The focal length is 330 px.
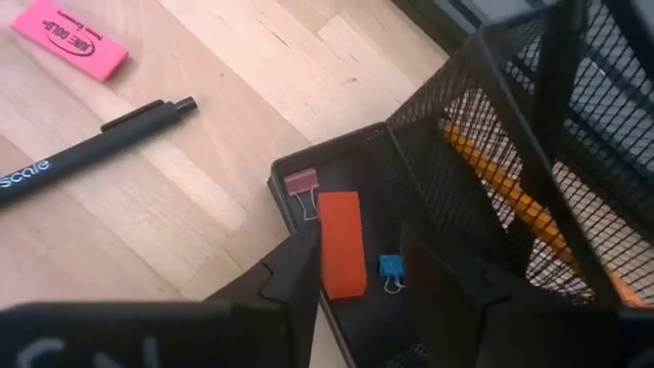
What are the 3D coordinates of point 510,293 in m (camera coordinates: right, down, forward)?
(0.035, 0.021, 0.062)

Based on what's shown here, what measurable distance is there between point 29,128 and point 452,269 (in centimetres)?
18.0

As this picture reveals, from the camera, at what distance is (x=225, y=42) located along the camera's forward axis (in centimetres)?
17.1

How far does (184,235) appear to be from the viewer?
151 millimetres

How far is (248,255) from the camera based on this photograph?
0.15 metres

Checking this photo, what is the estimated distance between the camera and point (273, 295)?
0.06m

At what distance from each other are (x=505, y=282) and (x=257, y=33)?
16.4 cm

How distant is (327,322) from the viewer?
0.16m

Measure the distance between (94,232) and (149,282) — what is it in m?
0.03

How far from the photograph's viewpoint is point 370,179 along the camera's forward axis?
0.17m

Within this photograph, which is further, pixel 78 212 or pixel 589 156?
pixel 589 156

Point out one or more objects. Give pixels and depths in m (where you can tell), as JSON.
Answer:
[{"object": "orange eraser", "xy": [342, 243], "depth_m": 0.152}, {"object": "organizer", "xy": [480, 184]}]

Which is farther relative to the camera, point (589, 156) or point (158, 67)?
point (589, 156)

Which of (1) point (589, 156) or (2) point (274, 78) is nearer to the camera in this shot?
(2) point (274, 78)

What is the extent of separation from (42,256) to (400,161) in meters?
0.16

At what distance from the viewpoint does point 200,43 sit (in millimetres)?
168

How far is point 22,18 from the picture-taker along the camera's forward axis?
14.9 cm

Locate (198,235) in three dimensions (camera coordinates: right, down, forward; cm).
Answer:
(-5.8, 2.4, 15.2)
